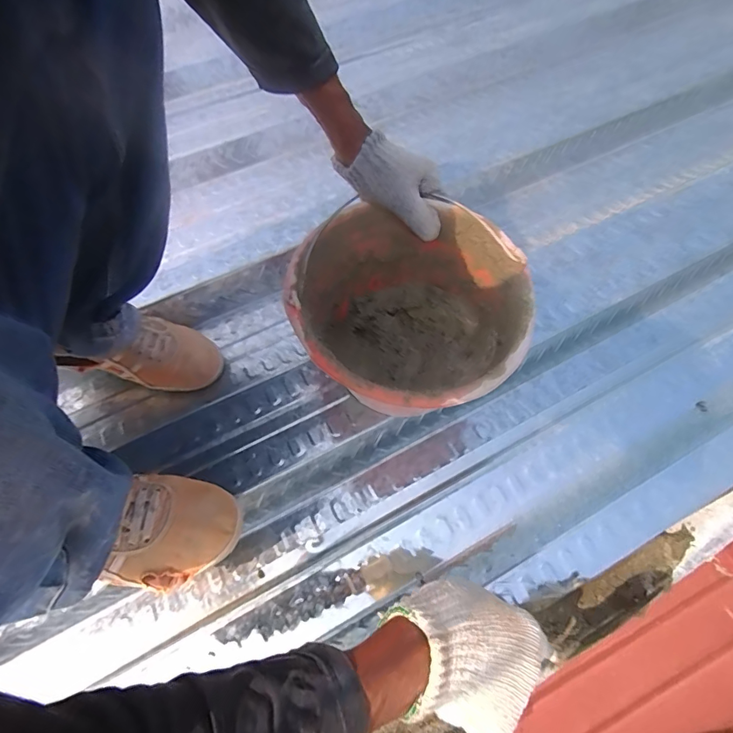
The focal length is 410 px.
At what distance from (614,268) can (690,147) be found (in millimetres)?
440

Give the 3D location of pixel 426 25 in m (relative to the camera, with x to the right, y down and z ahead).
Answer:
(0.153, -0.875, 1.064)

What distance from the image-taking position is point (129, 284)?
1.606ft

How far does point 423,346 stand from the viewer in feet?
1.606

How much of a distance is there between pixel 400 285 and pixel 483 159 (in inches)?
14.11

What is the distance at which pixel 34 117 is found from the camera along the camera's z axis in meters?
0.316

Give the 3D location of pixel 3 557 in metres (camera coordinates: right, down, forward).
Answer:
(-0.111, 0.058, 0.127)

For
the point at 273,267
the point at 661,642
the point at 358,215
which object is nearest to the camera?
the point at 358,215

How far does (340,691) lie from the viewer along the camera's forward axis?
0.857ft

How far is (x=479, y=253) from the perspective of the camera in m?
0.464

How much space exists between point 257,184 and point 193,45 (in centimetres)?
49.5

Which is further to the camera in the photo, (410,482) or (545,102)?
(545,102)

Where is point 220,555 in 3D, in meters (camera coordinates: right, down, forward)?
(-0.151, 0.195, 0.427)

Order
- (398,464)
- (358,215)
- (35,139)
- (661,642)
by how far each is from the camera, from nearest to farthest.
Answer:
(35,139), (358,215), (398,464), (661,642)

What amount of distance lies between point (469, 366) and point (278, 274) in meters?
0.381

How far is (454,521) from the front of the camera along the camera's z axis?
1.623 feet

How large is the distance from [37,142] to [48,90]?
1.55 inches

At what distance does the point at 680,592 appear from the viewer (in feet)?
6.671

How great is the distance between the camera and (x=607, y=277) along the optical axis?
59.0cm

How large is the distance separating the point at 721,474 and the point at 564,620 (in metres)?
0.244

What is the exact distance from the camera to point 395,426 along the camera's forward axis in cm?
52.3

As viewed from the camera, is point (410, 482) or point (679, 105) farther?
point (679, 105)

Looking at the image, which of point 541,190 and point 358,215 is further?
point 541,190
